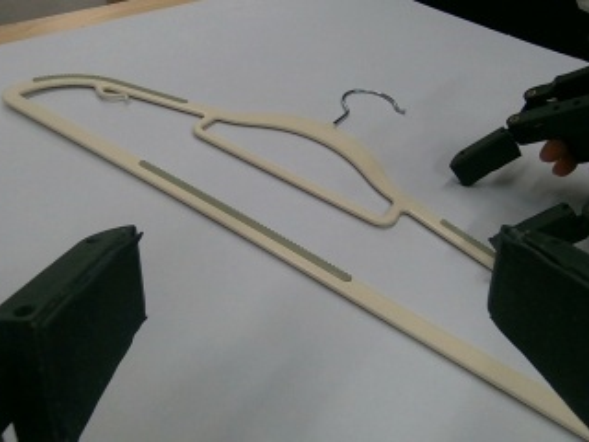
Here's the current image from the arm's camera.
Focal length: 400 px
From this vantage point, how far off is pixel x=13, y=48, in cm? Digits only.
33.4
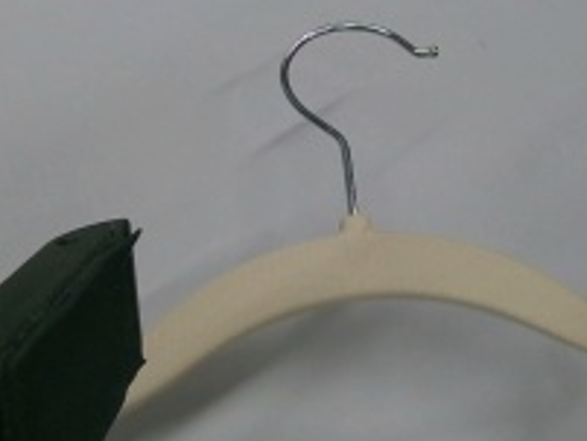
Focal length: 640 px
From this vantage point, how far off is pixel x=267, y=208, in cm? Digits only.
20.8
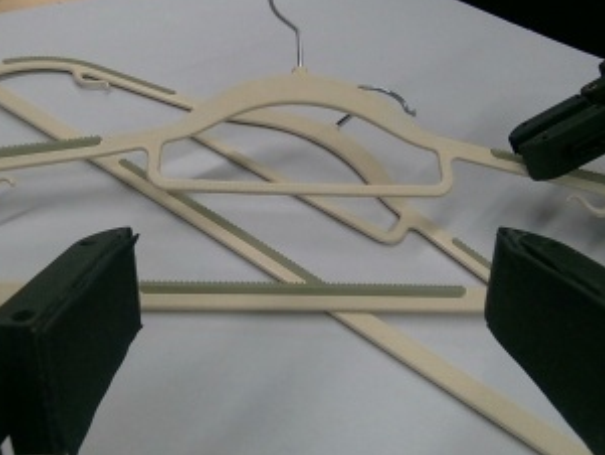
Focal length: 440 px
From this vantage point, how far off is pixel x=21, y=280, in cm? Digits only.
18.1
